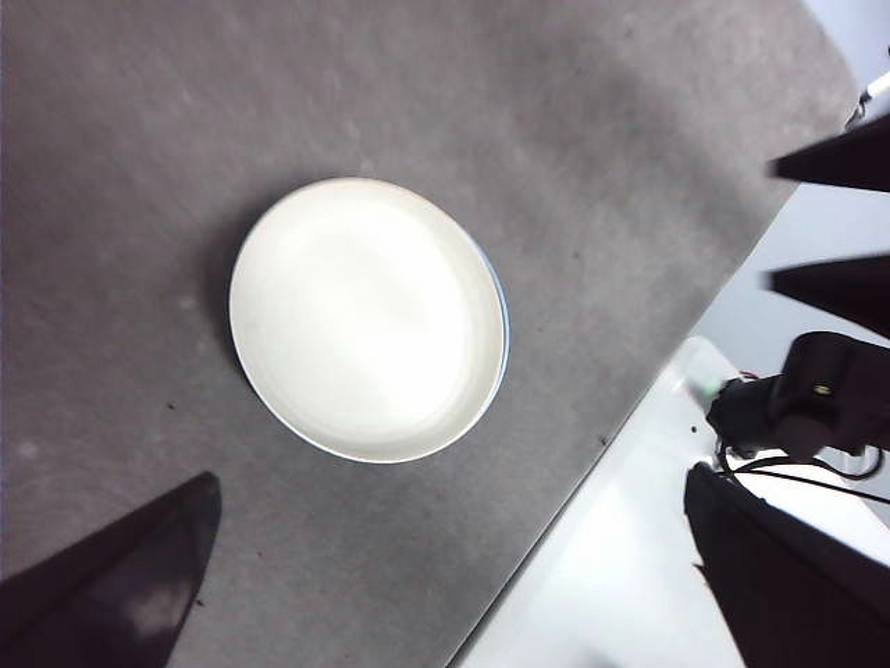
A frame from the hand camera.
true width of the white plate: 0.209 m.
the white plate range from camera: 0.464 m.
